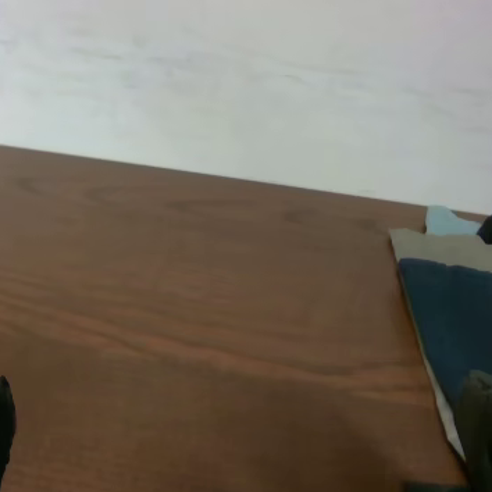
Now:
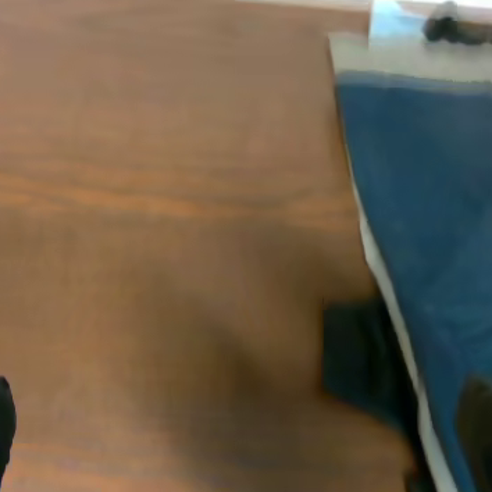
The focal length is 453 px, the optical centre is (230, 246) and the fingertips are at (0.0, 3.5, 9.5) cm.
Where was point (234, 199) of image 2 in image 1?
[301, 363]
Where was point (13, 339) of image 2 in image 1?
[64, 478]
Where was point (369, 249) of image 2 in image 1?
[449, 427]
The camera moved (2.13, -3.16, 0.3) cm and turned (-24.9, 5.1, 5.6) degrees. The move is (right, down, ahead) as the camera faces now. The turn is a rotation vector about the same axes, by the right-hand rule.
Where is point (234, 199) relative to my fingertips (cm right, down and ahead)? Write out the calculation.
In image 1: (301, 363)
Lens distortion: small
Corrected for the turn = (301, 363) rotated by (24.9, -5.1, -5.6) degrees = (260, 157)
Disparity in y = 157 - 199 = -42 px
Pixels from centre = 157 - 246 = -89 px
Depth = (focal length × move down - pixels from centre × move ahead) / disparity = (453 × (-3.16) - (-89) × 0.3) / (-42) = (-1431.48 - (-26.7)) / (-42) = -1404.78 / (-42) = 33.4 cm
Right of the camera = (x - centre x) × depth / focal length = (234 - 230) × 33.4 / 453 = 0.3 cm
Down from the camera = (y - centre y) × depth / focal length = (199 - 246) × 33.4 / 453 = -3.5 cm
From the fingertips = (right, down, depth) - fingertips = (0.3, -3.5, 33.4) - (0.0, 3.5, 9.5) = (0.3, -7.0, 23.9) cm
Between the fingers? no
